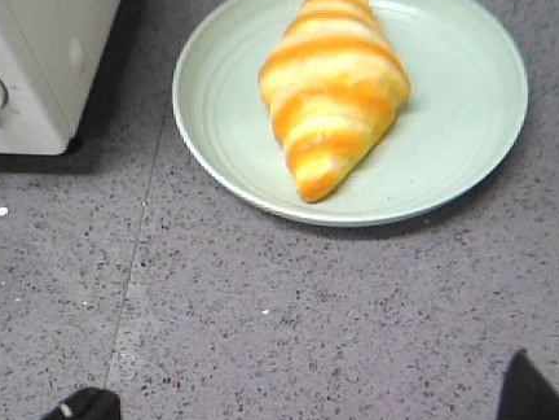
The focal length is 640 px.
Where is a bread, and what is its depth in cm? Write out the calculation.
Position in the image: (335, 84)
Edges: (272, 116), (394, 54)
Apparent size = sqrt((394 - 272)**2 + (116 - 54)**2) = 137 px
True size ~ 7.3 cm
Distance from the camera = focal length * true size / apparent size = 640 * 7.3 / 137 = 34.1 cm
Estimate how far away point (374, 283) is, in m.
0.322
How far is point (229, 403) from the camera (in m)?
0.294
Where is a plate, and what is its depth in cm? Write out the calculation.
Position in the image: (458, 123)
Edges: (172, 95), (527, 95)
Apparent size = 527 - 172 = 355 px
True size ~ 19.3 cm
Distance from the camera = focal length * true size / apparent size = 640 * 19.3 / 355 = 34.8 cm
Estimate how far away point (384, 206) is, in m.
0.338
